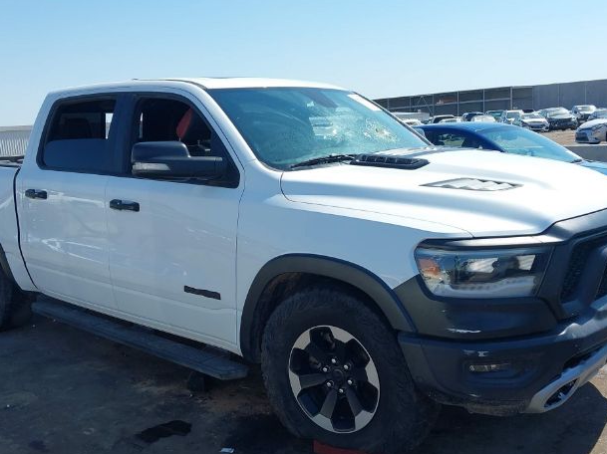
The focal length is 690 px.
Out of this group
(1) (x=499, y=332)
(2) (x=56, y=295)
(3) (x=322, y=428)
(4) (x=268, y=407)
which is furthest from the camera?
(2) (x=56, y=295)

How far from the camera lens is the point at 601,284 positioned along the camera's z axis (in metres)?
3.29

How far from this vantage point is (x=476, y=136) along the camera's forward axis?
7.89m

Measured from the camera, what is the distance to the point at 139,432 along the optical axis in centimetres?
402

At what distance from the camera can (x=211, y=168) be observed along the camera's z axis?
373 centimetres

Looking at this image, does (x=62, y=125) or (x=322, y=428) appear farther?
(x=62, y=125)

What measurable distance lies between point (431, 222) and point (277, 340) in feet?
3.50

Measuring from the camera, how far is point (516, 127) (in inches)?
332

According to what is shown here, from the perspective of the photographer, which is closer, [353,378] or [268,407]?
[353,378]

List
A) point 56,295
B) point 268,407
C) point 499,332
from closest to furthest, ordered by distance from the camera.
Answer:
point 499,332, point 268,407, point 56,295

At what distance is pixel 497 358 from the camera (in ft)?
9.55

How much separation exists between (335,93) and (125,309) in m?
2.09

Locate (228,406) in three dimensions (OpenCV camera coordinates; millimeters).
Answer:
(-469, 1129, 4312)

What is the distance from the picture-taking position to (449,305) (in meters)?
2.93

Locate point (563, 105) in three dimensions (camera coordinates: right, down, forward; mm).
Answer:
(22020, -10323, 58803)

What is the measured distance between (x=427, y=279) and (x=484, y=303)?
0.86 feet

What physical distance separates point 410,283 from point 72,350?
11.6ft

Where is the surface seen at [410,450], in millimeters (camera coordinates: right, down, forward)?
(512, 1075, 3288)

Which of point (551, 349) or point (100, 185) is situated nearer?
point (551, 349)

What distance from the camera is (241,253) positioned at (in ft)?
12.1

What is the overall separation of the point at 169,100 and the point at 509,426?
289cm

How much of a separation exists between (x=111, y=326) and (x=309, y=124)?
1966 mm

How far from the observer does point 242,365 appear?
12.8 feet
